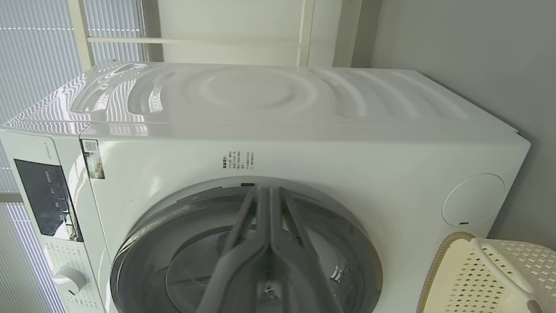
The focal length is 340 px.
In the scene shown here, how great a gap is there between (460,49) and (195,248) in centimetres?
65.1

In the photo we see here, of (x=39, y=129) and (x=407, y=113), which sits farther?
(x=407, y=113)

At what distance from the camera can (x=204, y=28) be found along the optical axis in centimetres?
110.7

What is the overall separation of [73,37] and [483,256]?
1437 mm

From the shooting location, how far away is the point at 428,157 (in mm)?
486

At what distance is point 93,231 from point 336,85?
50.4 centimetres

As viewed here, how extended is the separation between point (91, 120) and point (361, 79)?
507 mm

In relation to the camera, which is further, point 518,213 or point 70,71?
point 70,71

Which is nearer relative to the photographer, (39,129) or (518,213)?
(39,129)

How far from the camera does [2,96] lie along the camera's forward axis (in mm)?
1323

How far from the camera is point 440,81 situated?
75.4cm

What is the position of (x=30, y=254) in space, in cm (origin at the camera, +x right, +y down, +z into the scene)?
(-134.5, 53.5, 173.2)

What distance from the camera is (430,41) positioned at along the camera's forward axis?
79.4cm

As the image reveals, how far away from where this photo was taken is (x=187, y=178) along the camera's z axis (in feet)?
1.564

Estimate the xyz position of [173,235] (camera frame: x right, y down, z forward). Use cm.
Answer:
(-15.6, 11.7, 49.4)

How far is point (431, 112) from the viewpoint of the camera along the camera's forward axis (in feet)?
1.834

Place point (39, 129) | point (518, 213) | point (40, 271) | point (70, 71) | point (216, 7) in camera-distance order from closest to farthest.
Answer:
point (39, 129), point (518, 213), point (216, 7), point (70, 71), point (40, 271)

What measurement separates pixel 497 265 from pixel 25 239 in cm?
206.4

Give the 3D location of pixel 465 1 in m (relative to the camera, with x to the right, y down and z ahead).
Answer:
(0.383, -0.318, 0.677)

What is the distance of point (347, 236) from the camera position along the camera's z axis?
1.612 ft

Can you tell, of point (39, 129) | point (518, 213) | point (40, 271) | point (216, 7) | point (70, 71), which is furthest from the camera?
point (40, 271)

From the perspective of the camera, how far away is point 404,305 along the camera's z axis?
66.0 cm

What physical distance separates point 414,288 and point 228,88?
0.504m
